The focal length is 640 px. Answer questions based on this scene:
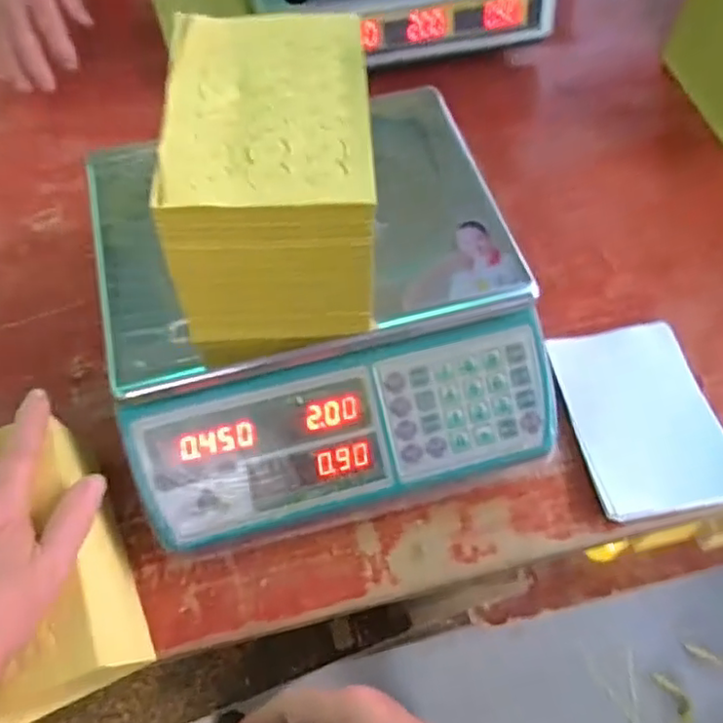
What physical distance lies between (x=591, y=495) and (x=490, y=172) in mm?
331

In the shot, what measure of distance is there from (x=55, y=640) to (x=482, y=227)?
37.9 cm

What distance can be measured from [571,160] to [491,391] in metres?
0.307

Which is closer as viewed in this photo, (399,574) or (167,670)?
(399,574)

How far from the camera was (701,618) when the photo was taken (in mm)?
1239

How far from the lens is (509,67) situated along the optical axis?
2.316 ft

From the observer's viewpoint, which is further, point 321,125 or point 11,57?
point 11,57

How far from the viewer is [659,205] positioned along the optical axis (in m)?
0.609

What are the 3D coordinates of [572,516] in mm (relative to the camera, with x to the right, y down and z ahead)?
(156, 115, 471)

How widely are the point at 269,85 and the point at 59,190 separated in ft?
1.147

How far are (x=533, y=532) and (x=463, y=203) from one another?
0.249 m

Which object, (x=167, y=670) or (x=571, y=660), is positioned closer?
(x=167, y=670)

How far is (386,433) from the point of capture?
0.443m

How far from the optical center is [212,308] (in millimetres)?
397

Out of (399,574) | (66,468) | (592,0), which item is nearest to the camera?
(66,468)

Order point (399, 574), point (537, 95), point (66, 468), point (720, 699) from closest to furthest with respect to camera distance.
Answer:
1. point (66, 468)
2. point (399, 574)
3. point (537, 95)
4. point (720, 699)

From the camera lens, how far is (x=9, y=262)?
582 millimetres

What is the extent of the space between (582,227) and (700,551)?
61.9 cm

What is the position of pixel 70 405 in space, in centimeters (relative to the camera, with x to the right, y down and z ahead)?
(-23.4, 3.6, 51.3)

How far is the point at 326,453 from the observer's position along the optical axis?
0.442 metres

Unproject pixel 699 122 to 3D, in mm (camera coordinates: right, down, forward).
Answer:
(347, -246, 654)

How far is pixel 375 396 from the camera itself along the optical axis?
0.441 meters

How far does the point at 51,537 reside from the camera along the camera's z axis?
355mm
